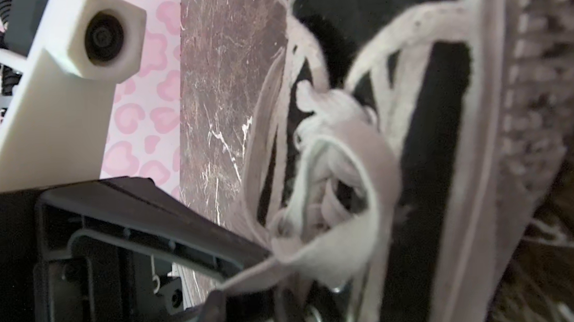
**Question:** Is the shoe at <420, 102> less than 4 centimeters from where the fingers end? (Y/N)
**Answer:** N

